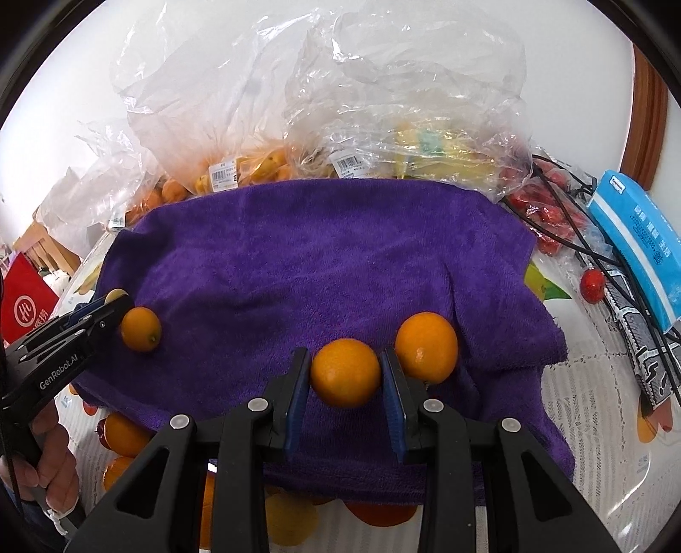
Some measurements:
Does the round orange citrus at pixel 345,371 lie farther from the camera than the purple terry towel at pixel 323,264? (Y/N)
N
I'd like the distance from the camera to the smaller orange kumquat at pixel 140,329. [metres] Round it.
about 0.14 m
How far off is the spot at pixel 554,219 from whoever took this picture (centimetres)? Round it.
about 17 cm
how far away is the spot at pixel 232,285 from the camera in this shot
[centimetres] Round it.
about 18 cm
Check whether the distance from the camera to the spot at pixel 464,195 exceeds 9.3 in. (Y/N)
N
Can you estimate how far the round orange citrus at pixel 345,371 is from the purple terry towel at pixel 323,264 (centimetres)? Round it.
about 11 cm
